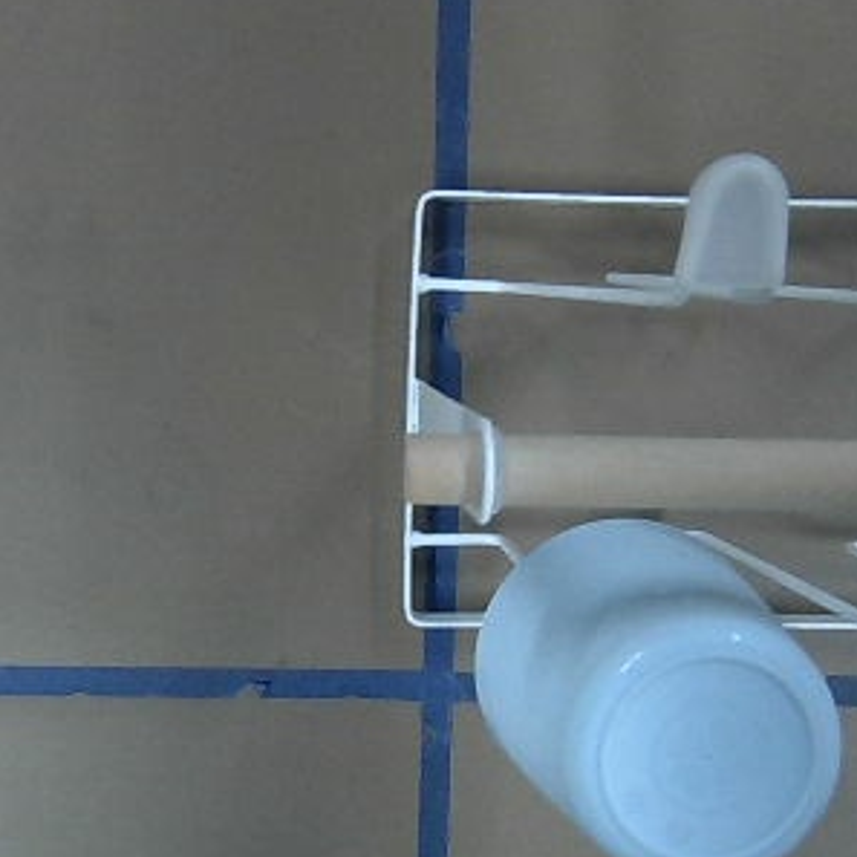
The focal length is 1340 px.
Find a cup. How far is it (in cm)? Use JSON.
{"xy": [644, 688], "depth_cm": 27.0}
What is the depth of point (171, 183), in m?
0.40
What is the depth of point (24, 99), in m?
0.40
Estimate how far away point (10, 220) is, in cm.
40.6
